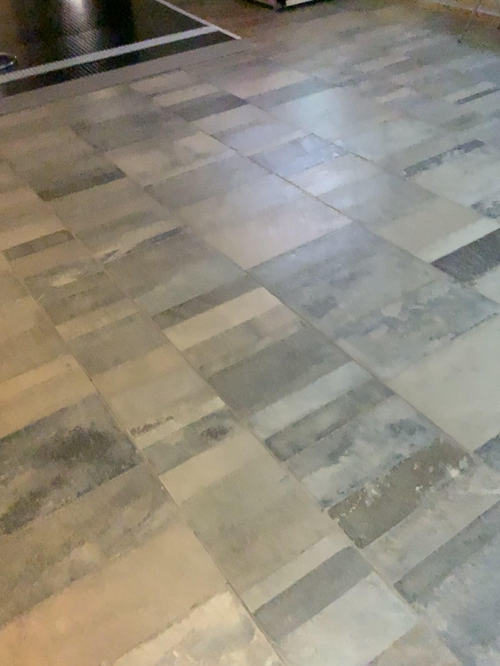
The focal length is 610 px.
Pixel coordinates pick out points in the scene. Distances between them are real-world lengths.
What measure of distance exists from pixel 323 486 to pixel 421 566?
32 cm

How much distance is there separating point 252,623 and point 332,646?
18 cm

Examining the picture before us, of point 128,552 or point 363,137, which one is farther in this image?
point 363,137

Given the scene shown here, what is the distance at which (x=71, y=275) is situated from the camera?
8.30ft

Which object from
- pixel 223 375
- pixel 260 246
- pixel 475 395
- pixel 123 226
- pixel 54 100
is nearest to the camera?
pixel 475 395

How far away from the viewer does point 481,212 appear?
2.71 metres

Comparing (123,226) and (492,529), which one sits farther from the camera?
(123,226)

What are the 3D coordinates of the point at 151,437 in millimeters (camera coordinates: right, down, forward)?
(-295, 316, 1844)

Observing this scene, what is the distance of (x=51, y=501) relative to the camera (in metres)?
1.69

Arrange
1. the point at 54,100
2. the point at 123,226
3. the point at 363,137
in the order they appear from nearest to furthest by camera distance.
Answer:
the point at 123,226, the point at 363,137, the point at 54,100

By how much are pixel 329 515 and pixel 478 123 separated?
2.73 meters

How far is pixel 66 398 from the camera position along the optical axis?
1994 millimetres

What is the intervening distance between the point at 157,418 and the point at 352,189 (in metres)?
1.62

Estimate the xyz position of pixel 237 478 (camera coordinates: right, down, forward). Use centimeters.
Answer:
(-3, 41, 171)

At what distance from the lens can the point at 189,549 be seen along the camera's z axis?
5.10ft

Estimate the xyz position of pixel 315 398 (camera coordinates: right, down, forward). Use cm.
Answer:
(21, 21, 192)

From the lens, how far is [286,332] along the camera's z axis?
2.17 meters

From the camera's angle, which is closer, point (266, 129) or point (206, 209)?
point (206, 209)

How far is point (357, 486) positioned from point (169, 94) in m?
3.33

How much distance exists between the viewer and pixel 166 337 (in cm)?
219

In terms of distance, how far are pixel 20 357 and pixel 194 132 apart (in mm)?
1994

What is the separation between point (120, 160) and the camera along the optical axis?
336 cm

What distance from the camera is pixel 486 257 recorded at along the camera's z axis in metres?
2.43
